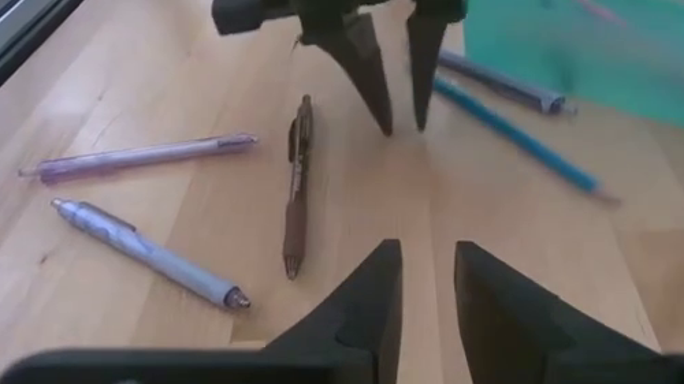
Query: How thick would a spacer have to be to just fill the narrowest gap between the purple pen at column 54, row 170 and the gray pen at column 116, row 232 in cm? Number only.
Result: 2.8
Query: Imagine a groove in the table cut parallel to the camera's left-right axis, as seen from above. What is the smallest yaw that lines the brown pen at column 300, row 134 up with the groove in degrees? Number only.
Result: 90
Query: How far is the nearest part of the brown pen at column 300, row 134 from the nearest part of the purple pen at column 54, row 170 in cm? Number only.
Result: 2.0
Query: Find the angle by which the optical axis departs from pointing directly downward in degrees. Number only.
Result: 43
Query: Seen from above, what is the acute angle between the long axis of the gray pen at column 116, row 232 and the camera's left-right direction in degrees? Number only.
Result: 32
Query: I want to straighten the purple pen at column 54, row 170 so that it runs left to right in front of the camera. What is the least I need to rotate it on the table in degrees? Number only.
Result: 6
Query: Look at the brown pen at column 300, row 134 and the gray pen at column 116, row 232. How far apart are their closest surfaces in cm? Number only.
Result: 2.3
